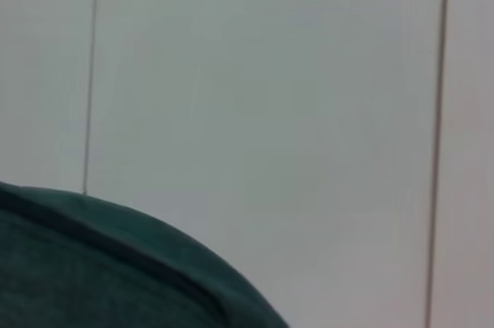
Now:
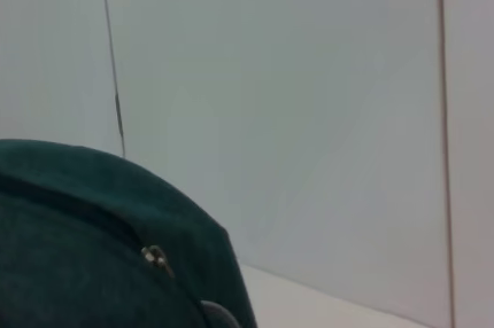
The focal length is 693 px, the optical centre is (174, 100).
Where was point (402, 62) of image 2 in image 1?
[395, 198]
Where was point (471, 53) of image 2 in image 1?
[466, 197]
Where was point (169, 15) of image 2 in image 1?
[157, 121]
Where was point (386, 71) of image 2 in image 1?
[378, 205]
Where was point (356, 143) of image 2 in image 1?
[338, 274]
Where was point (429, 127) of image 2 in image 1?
[416, 266]
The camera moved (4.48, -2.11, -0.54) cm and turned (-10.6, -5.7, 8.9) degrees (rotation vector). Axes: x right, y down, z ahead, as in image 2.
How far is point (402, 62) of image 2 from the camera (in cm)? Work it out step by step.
In image 1: (395, 198)
Lens distortion: small
Without the rotation = (395, 198) rotated by (10.6, 5.7, -8.9) degrees = (475, 29)
Disparity in x = 475 - 402 = 73 px
Pixels from centre = 475 - 174 = 301 px
Depth = (focal length · move right - pixels from centre · move ahead) / disparity = (693 · 4.48 - 301 · (-0.54)) / 73 = (3104.64 - (-162.54)) / 73 = 3267.18 / 73 = 44.8 cm
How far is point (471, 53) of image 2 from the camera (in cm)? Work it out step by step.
In image 1: (466, 197)
Lens distortion: small
Without the rotation = (466, 197) rotated by (10.6, 5.7, -8.9) degrees = (552, 16)
Disparity in x = 552 - 471 = 81 px
Pixels from centre = 552 - 174 = 378 px
Depth = (focal length · move right - pixels from centre · move ahead) / disparity = (693 · 4.48 - 378 · (-0.54)) / 81 = (3104.64 - (-204.12)) / 81 = 3308.76 / 81 = 40.8 cm
